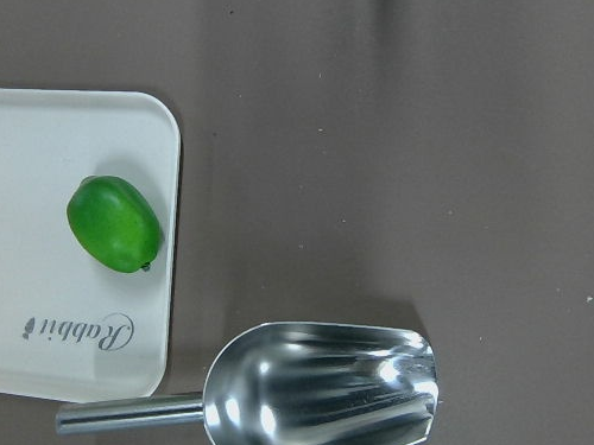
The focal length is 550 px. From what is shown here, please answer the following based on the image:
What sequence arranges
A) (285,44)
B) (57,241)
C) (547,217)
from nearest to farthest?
(547,217), (285,44), (57,241)

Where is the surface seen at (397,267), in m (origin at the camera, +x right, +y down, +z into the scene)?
(0.067, 0.030, 0.365)

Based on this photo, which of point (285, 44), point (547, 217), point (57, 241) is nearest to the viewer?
point (547, 217)

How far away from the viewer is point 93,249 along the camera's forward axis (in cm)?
35.5

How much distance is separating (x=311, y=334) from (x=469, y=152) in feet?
0.511

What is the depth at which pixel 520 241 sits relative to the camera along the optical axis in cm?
35.1

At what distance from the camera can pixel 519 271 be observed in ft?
1.155

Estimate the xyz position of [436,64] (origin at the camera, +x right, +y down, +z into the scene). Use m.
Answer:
(0.092, -0.104, 0.357)

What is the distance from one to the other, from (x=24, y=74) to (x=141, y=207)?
0.152 meters

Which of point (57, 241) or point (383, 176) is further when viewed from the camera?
point (57, 241)

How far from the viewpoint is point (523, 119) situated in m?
0.349

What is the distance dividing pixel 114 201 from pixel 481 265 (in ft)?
0.786

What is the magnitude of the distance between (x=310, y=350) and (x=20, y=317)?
221mm

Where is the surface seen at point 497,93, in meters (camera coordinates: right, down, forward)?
(0.129, -0.084, 0.351)

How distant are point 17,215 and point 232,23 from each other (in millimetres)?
213

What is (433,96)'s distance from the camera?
35.8 centimetres

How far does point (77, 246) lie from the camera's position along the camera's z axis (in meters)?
0.402

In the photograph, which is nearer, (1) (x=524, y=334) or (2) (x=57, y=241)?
(1) (x=524, y=334)

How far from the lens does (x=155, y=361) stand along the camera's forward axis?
392mm

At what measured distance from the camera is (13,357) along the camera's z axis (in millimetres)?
412

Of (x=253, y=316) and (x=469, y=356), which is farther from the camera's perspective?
(x=253, y=316)

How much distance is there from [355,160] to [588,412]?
21.6cm

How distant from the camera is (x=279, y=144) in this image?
37.6cm
